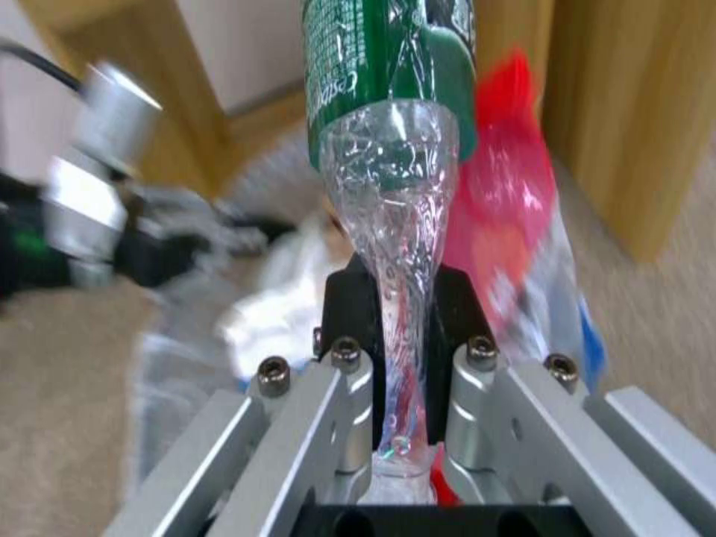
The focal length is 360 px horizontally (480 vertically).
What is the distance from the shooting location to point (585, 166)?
1.970 feet

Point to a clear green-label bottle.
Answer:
(388, 148)

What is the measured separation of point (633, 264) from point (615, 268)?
0.081ft

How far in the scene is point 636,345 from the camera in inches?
18.91

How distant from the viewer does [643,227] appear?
510 millimetres

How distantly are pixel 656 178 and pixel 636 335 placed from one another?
0.519 ft

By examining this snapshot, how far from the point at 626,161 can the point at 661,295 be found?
0.150 m

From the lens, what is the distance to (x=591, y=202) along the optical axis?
607 millimetres

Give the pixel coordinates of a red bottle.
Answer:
(503, 186)

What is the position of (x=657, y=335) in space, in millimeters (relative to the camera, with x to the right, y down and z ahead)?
(400, 69, 478)

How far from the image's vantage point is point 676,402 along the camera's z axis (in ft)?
1.430

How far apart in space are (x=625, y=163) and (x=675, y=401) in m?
0.250

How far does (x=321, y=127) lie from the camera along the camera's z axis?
0.382ft

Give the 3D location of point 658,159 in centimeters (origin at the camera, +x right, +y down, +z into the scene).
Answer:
(38.5, -10.4, 46.0)

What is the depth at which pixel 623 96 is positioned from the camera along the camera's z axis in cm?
49.6

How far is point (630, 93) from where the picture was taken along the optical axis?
485 millimetres
